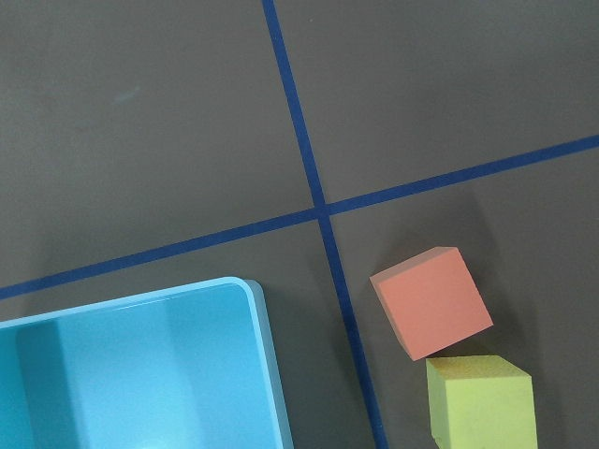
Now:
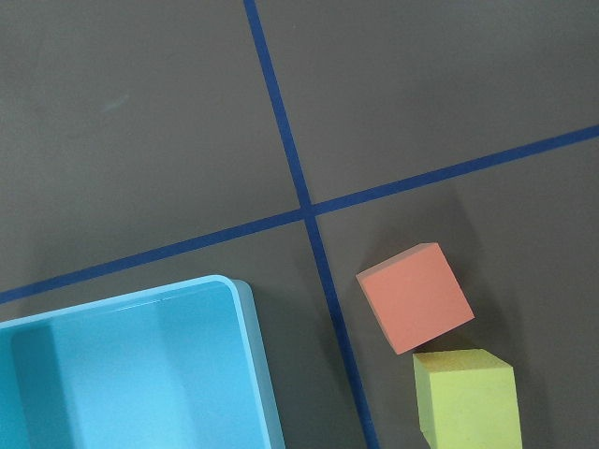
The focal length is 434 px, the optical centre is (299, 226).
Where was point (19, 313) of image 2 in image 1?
[24, 309]
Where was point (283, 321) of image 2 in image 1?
[294, 322]
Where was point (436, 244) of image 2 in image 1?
[456, 249]
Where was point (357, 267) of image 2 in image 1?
[371, 269]
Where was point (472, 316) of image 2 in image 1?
[490, 324]
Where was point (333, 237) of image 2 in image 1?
[347, 237]
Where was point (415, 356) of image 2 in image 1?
[428, 361]
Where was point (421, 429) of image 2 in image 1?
[433, 435]
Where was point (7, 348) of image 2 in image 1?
[12, 344]
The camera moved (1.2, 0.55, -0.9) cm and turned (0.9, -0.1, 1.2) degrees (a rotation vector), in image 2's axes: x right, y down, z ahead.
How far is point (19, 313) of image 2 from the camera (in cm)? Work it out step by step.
Same point in image 1: (24, 309)
Lens distortion: small
Without the rotation = (24, 309) rotated by (-0.9, 0.1, -1.2) degrees = (26, 322)
Parallax in y = 322 − 313 = 9 px, too small to triangulate
Depth by eye ≈ 38.7 cm
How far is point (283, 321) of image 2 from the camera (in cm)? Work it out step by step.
Same point in image 1: (294, 322)
Lens distortion: small
Without the rotation = (294, 322) rotated by (-0.9, 0.1, -1.2) degrees = (297, 329)
Parallax in x = 297 − 283 = 14 px
Pixels from centre = 297 − 299 = -2 px
Depth = (focal length × move right − pixels from centre × move ahead) ÷ parallax = (434 × 1.2 − (-2) × (-0.9)) ÷ 14 = (520.8 − 1.8) ÷ 14 = 519 ÷ 14 = 37.1 cm
